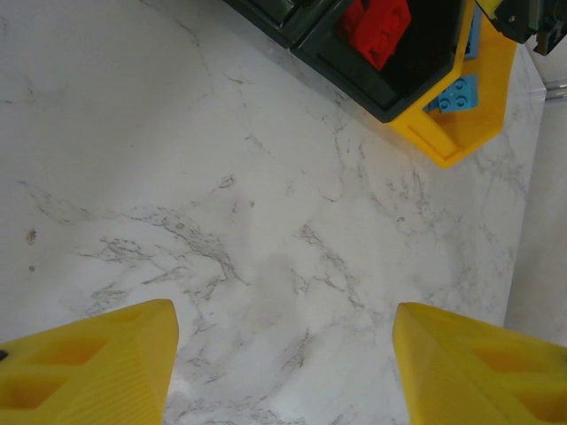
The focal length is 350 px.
sideways + vertical offset from gripper axis to the small blue brick at (459, 96)
Roughly is fine. Reply in plain English.
Answer: You'd go 0.17 m right and 0.00 m up.
How far in front of the end effector tip, along its axis, is the yellow rectangular plastic bin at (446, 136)? Roughly is fine. Reply in plain English.
Answer: About 0.27 m along the axis.
so is the yellow rectangular plastic bin left of the tool tip or what
Answer: No.
